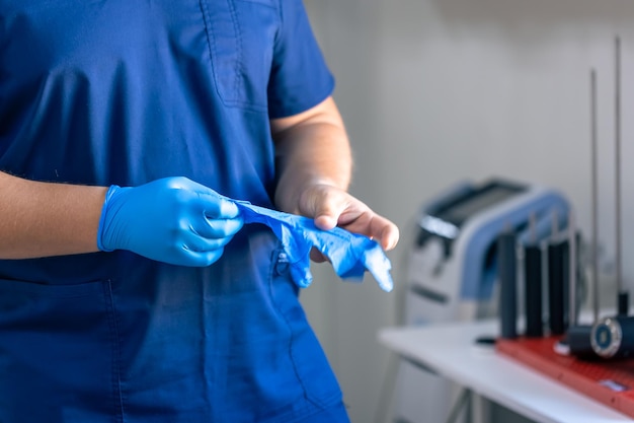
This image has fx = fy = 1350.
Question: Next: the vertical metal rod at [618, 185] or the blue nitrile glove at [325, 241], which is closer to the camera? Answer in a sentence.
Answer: The blue nitrile glove is nearer the lens.

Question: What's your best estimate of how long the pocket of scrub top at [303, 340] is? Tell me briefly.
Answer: Maybe 20 cm.

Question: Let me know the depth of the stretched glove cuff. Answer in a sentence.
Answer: I'd estimate 148 cm.

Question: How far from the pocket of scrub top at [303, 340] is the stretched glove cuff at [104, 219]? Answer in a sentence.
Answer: It's about 33 cm.

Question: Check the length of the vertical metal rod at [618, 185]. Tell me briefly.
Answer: Probably 42 cm.

